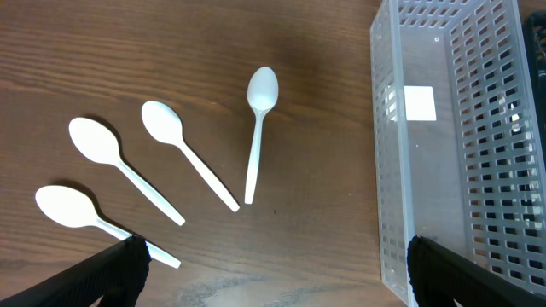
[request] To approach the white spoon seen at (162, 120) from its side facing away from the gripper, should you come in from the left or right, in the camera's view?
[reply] Left
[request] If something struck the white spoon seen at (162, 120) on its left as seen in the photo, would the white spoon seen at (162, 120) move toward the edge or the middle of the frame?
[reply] The middle
